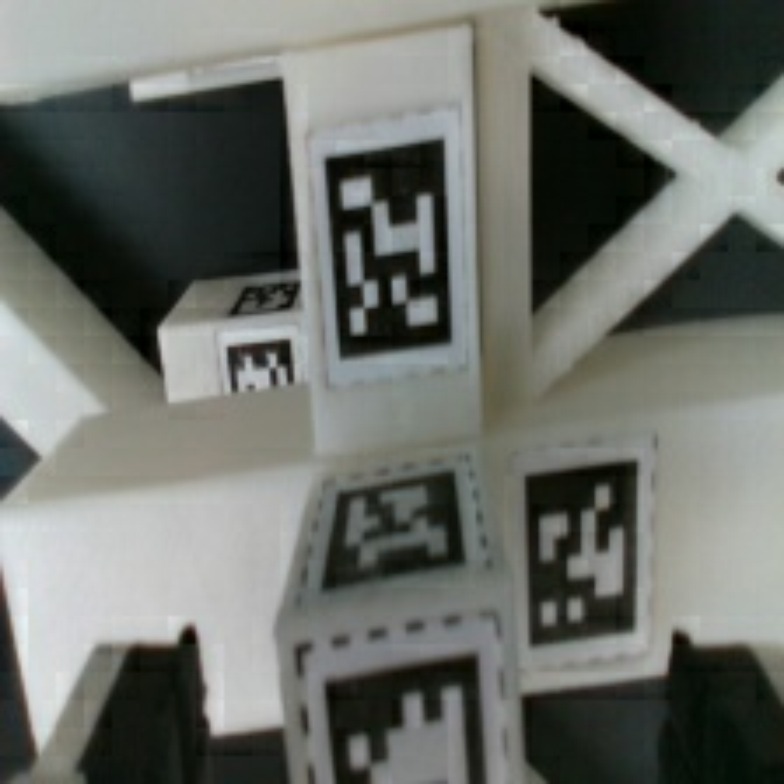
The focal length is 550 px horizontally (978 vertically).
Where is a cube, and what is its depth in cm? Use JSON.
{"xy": [397, 628], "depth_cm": 7.0}
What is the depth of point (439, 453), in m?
0.100
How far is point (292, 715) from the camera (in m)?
0.073
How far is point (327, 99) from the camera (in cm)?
9.1
